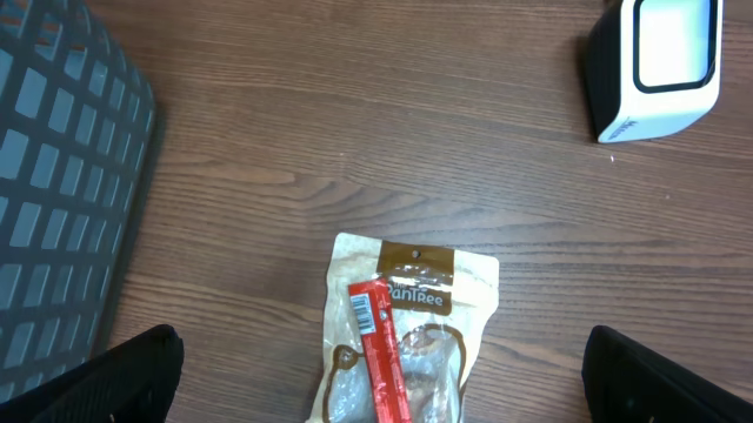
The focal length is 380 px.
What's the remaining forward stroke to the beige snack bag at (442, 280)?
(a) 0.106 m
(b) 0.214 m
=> b
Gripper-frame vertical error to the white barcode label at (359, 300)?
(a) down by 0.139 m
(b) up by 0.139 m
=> a
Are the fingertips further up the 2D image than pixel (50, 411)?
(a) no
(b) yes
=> b
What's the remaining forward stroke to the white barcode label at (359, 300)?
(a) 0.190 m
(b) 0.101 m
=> a
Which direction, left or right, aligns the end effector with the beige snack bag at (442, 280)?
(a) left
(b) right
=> b
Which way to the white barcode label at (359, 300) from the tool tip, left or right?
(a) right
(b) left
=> b
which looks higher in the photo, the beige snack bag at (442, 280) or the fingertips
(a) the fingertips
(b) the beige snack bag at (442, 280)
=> b
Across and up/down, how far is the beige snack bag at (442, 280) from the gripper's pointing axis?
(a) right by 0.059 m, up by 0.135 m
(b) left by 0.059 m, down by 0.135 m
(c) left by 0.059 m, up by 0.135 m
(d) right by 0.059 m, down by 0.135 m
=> d
